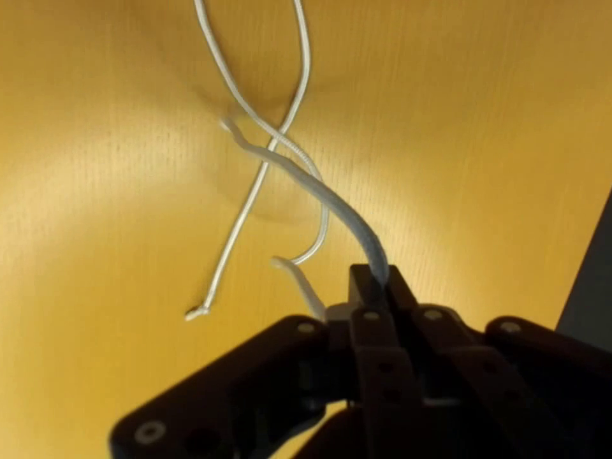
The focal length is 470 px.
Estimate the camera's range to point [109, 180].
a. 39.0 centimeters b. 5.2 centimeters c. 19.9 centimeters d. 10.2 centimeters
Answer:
a
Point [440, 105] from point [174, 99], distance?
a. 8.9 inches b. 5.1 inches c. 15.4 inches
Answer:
a
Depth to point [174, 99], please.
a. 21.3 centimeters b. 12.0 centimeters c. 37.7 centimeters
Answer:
c
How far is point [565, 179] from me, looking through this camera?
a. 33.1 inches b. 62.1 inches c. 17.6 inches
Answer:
c
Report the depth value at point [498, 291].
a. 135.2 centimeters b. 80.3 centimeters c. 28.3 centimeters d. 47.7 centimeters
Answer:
d
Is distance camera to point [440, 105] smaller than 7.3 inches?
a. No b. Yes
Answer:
a
